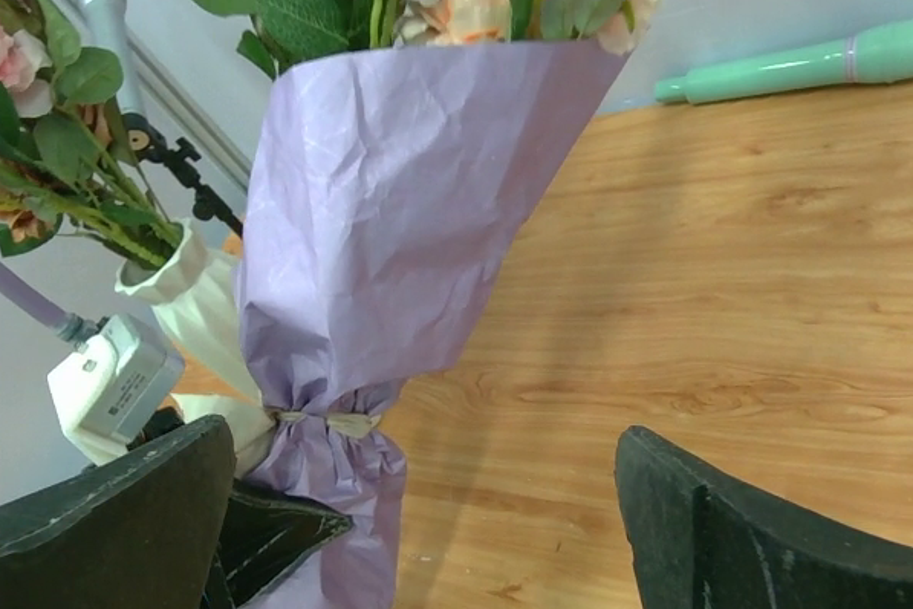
Question: Starting at the middle of the photo, does the path to the vase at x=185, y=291 head away from or towards the right border?
Answer: away from

Question: If a wipe transition reveals the image starting from the right edge, is the gripper revealed after or before the vase?
Answer: before

